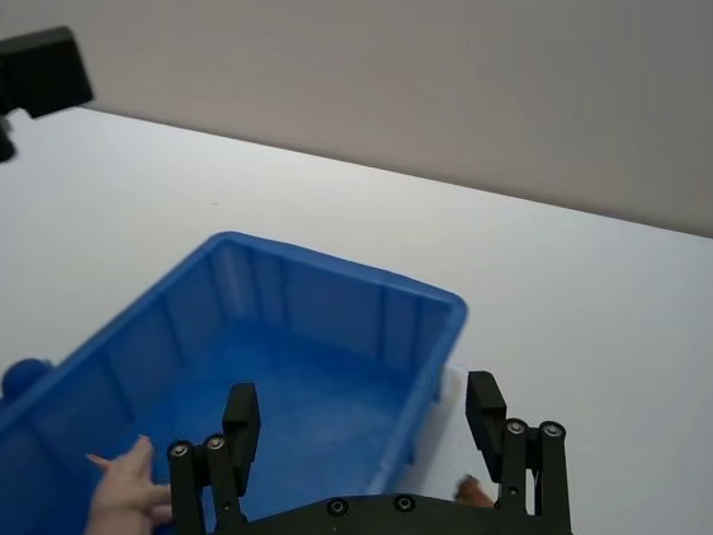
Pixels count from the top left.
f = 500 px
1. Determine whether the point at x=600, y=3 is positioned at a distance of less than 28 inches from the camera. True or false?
true
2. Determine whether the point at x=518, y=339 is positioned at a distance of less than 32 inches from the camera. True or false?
true
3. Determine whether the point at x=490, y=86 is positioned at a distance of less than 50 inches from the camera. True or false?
true
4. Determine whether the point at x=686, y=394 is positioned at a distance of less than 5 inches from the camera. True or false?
false
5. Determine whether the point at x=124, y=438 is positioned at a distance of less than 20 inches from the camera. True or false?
true
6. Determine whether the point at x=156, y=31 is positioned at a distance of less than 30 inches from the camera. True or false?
true
